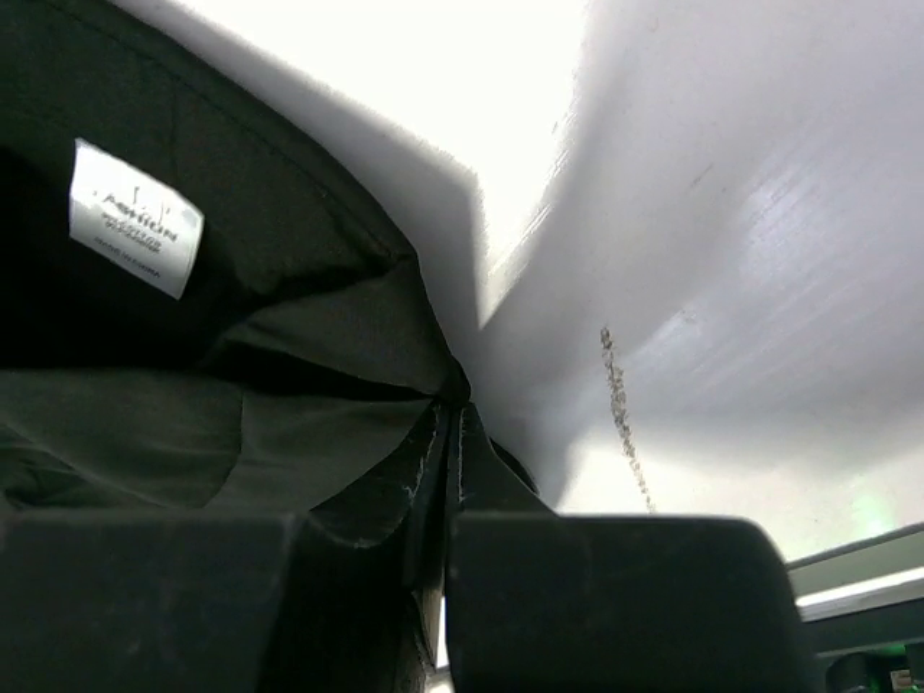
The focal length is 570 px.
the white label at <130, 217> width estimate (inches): 1.2
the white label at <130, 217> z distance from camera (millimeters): 128
